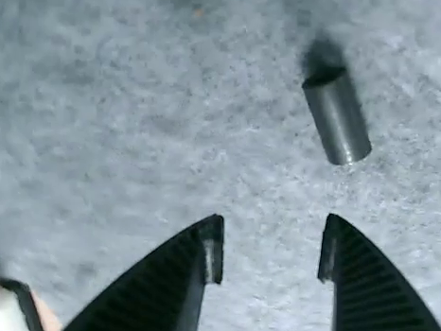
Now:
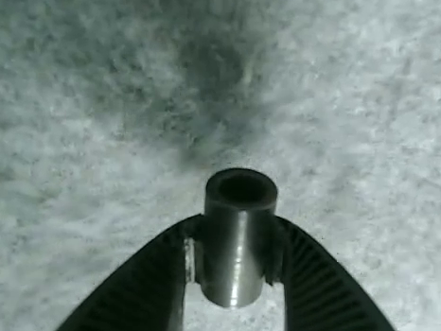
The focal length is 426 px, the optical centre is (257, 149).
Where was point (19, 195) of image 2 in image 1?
out of view
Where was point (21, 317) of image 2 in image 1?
out of view
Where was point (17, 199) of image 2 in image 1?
out of view
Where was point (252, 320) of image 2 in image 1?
[202, 169]
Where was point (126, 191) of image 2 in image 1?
[126, 8]
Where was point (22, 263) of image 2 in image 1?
[11, 52]
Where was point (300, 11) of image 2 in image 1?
out of view
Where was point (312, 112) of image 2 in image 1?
out of view
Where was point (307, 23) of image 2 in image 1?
out of view
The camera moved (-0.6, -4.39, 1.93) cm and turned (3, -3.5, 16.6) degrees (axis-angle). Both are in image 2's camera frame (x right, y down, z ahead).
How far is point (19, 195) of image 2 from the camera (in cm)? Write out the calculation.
Same point in image 1: out of view, so can't triangulate
Depth by eye ≈ 14.7 cm
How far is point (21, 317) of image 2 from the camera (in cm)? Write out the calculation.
Same point in image 1: out of view, so can't triangulate
Depth by eye ≈ 17.2 cm
